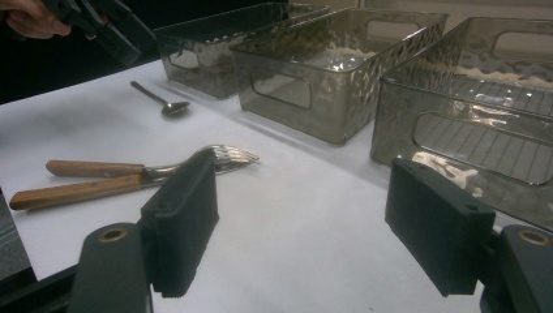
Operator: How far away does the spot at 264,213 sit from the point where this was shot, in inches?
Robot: approx. 8.6in
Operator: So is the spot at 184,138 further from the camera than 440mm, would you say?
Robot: no
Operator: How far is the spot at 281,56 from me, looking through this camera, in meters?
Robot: approx. 0.390m
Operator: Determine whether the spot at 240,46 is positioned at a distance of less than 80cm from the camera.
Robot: yes
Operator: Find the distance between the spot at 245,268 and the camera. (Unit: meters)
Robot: approx. 0.182m
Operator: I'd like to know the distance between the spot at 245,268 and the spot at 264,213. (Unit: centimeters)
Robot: approx. 4.7cm
